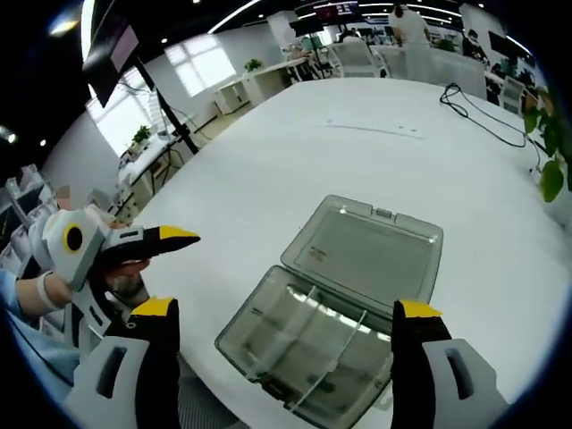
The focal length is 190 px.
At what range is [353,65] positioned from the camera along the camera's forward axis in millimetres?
1384

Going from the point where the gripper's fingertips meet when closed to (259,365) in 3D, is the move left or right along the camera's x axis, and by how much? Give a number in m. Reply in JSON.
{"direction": "left", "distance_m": 0.034}

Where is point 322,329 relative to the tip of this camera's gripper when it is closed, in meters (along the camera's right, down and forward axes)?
(0.035, 0.059, 0.052)

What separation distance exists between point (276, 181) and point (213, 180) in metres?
0.20

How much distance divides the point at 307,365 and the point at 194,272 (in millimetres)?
234

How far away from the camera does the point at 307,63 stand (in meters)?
2.92

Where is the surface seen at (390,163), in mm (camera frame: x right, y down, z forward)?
(187, -100, 295)

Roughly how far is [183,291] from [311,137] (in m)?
0.43

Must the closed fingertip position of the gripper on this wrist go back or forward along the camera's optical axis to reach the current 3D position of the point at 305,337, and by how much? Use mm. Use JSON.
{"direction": "forward", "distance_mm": 52}

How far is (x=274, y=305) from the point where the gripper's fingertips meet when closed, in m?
0.10

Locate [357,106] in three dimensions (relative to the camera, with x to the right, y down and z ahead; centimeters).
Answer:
(22.1, -34.6, 48.2)

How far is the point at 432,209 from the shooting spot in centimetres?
21.4

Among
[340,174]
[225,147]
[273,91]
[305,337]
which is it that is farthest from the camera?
[273,91]

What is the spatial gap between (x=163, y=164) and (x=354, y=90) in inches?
146.91

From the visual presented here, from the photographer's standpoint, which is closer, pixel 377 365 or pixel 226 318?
pixel 377 365

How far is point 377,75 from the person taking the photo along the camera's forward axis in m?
1.29

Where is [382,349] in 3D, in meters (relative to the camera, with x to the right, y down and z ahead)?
(0.099, 0.133, 0.140)

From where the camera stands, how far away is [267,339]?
188 millimetres

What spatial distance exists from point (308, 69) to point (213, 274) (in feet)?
13.99

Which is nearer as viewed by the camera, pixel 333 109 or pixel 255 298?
pixel 255 298

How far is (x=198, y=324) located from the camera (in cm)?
22.4

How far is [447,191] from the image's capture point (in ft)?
0.72

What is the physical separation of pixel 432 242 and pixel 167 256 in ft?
1.50

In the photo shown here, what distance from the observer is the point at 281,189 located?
34.4 centimetres

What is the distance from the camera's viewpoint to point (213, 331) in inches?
8.38

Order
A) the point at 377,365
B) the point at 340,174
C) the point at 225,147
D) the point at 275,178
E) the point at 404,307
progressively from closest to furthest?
the point at 404,307
the point at 377,365
the point at 340,174
the point at 275,178
the point at 225,147
